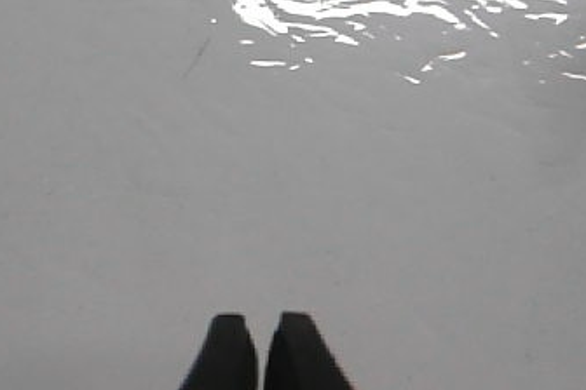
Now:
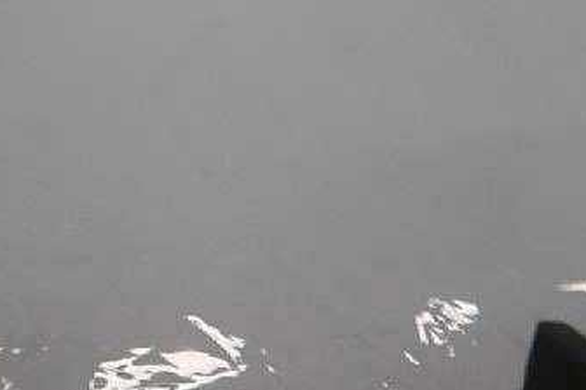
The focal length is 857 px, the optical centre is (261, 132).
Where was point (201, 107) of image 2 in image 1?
out of view
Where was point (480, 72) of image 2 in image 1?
out of view
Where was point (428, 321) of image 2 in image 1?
out of view
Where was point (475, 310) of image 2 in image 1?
out of view
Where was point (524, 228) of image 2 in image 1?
out of view
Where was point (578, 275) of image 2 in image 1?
out of view
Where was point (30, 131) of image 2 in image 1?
out of view
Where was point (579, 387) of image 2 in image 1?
on the gripper
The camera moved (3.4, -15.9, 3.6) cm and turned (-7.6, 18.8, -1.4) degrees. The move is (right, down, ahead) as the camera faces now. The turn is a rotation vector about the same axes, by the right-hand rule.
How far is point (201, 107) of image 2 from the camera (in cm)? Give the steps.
Same point in image 1: out of view, so can't triangulate
Depth ≈ 29.4 cm
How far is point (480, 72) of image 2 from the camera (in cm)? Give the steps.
Same point in image 1: out of view, so can't triangulate
Depth ≈ 33.9 cm
